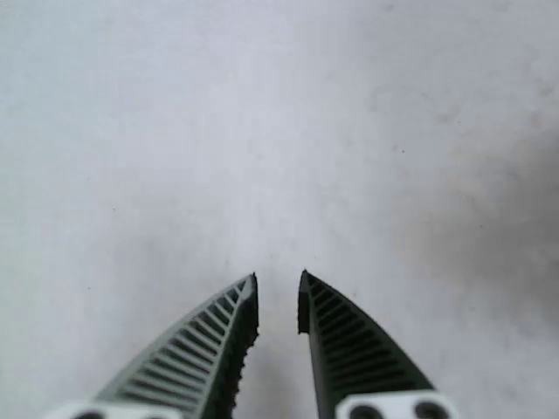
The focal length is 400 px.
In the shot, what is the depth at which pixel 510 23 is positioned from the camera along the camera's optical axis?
204 millimetres

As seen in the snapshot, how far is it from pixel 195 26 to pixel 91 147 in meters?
0.10

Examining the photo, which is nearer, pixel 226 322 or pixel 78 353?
pixel 226 322

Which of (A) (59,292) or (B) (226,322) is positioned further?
(A) (59,292)

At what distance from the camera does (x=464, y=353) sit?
16.8 centimetres

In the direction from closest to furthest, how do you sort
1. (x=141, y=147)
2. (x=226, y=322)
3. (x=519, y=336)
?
(x=226, y=322), (x=519, y=336), (x=141, y=147)

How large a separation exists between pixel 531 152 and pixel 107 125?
9.18 inches

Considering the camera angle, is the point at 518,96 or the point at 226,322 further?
the point at 518,96

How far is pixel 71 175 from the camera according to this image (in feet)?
0.81

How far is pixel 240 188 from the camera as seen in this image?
0.708 ft

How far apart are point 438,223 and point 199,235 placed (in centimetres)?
12.0

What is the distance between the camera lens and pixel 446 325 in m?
0.17

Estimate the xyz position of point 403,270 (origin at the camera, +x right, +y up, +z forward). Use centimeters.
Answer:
(6.1, -3.0, 18.3)

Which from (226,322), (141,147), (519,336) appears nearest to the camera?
(226,322)

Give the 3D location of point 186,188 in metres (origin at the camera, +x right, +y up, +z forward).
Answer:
(-0.047, 0.009, 0.224)

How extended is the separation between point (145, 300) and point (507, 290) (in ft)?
0.56

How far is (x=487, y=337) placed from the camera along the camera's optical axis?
16.8 centimetres

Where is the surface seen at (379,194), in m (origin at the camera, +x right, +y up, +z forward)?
(0.054, 0.005, 0.196)

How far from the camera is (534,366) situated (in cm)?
16.0

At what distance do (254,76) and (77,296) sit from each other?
0.525 ft

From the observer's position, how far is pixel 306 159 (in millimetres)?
211

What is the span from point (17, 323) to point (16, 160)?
0.10 m

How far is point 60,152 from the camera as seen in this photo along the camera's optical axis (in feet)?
0.83
